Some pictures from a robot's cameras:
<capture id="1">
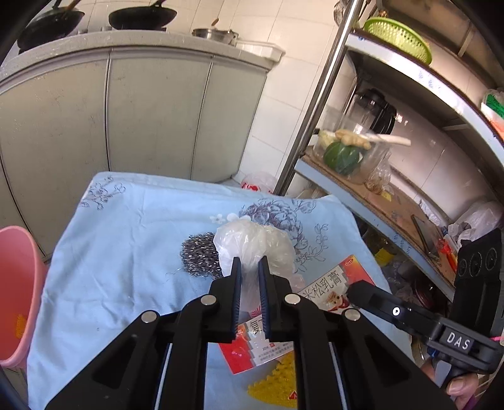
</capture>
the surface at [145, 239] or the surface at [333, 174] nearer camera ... surface at [145, 239]
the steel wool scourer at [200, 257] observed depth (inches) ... 7.2
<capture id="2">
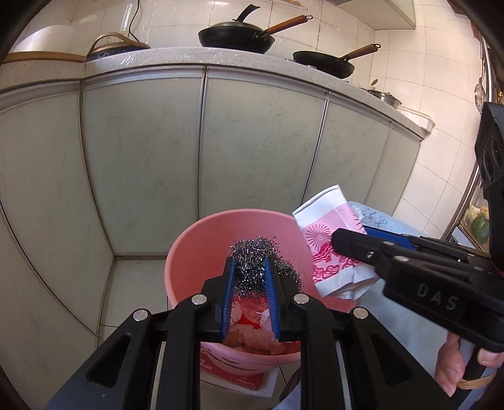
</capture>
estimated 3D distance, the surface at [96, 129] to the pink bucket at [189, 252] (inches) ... 19.6
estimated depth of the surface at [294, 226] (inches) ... 11.6
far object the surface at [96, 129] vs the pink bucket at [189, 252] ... surface at [96, 129]
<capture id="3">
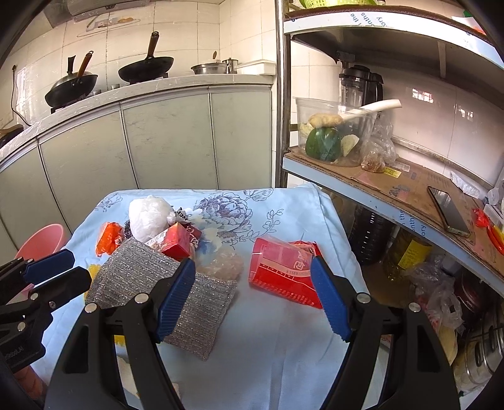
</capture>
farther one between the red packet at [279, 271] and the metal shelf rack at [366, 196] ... metal shelf rack
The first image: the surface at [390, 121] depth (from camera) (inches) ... 18.1
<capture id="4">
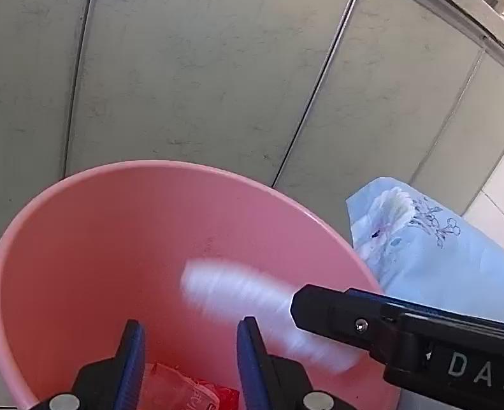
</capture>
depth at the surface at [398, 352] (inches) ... 3.6
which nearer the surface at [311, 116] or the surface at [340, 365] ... surface at [340, 365]
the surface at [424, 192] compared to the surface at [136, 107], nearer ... surface at [136, 107]
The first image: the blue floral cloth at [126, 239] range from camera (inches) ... 8.3
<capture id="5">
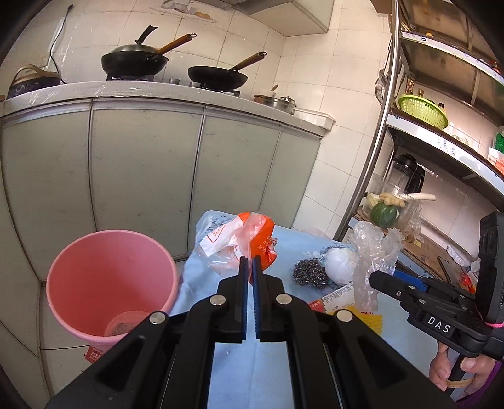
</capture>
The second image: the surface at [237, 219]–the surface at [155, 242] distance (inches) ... 20.9
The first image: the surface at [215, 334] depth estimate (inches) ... 2.5
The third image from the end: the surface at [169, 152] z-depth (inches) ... 29.9
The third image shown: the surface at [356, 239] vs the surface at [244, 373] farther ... surface at [356, 239]
